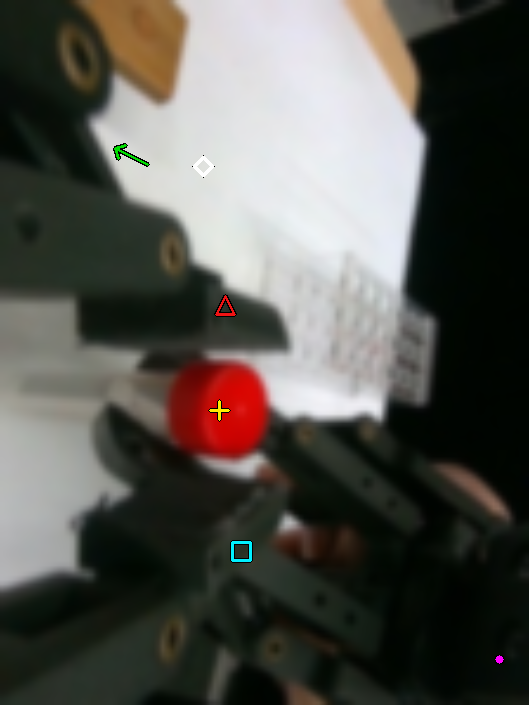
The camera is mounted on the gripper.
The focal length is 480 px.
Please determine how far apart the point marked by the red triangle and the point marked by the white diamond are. 26.0 cm
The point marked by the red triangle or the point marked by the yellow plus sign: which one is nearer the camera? the point marked by the red triangle
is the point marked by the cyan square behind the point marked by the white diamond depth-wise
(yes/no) no
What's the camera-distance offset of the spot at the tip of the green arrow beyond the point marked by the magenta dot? 14.9 cm
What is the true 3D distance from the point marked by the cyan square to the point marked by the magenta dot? 8.3 cm
